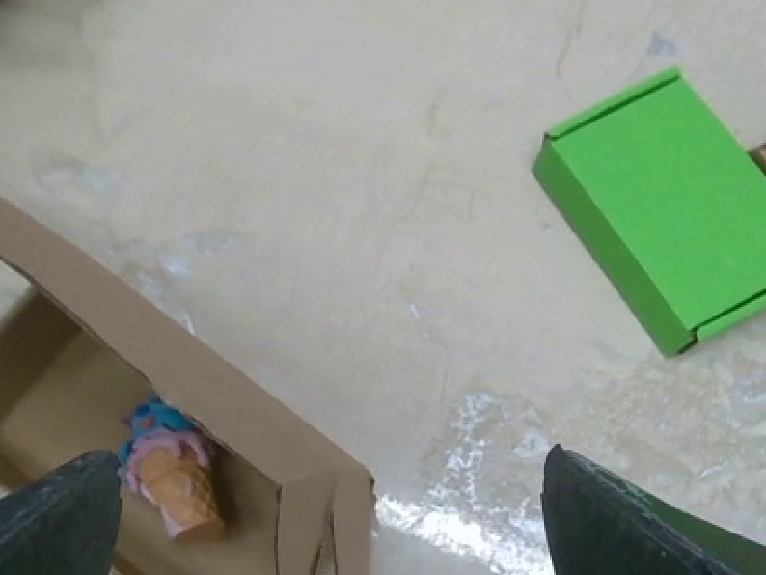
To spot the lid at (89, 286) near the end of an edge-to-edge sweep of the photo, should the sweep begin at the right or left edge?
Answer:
right
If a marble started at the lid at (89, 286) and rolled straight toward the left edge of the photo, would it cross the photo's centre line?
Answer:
no
